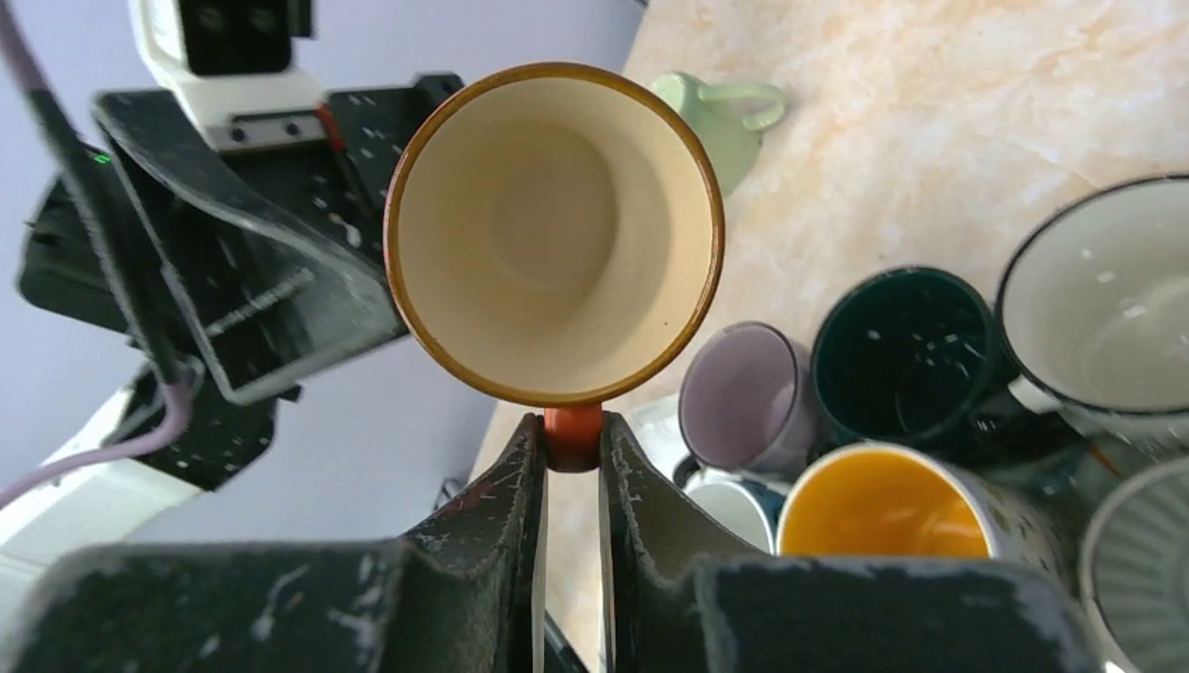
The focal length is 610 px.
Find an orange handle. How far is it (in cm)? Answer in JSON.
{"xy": [575, 421], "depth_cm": 12.9}
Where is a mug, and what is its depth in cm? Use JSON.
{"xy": [555, 204], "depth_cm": 12.3}
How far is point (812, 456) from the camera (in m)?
0.321
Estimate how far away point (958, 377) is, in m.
0.333
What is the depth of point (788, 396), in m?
0.401
